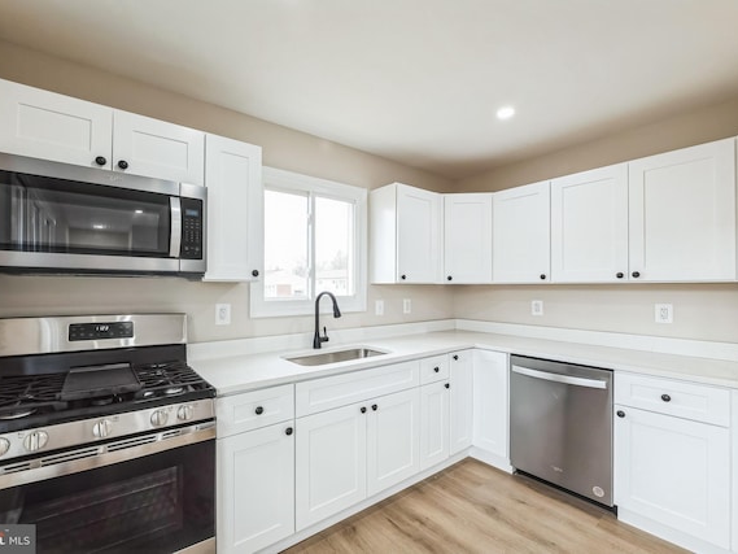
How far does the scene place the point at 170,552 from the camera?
1394 mm

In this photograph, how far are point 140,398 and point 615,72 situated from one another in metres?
2.77

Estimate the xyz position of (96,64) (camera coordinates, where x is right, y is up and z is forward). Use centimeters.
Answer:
(-142, 111, 179)

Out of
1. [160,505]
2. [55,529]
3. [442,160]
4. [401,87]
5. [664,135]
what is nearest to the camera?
[55,529]

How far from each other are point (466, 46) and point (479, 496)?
2.64 metres

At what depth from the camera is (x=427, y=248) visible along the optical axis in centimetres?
305

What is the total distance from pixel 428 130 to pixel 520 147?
0.88 metres

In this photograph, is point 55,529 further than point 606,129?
No

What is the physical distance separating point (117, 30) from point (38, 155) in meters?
0.67

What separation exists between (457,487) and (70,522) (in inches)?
84.4

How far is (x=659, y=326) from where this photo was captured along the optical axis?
8.05ft

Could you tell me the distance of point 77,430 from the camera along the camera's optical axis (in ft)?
3.91

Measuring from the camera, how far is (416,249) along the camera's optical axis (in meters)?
2.97

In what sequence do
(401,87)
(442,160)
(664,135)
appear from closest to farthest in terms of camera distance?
(401,87), (664,135), (442,160)

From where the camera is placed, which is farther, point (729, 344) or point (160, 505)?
point (729, 344)

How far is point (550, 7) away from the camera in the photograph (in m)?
1.47

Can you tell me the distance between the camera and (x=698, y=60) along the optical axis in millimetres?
1827

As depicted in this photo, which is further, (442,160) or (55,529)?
(442,160)

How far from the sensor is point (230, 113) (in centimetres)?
225

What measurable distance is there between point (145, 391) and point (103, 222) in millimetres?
766

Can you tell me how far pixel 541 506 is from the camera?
223 centimetres

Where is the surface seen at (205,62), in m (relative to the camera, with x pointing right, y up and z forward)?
(-0.85, 1.10, 1.79)

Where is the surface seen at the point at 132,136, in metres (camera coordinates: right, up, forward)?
(-1.12, 0.67, 1.64)
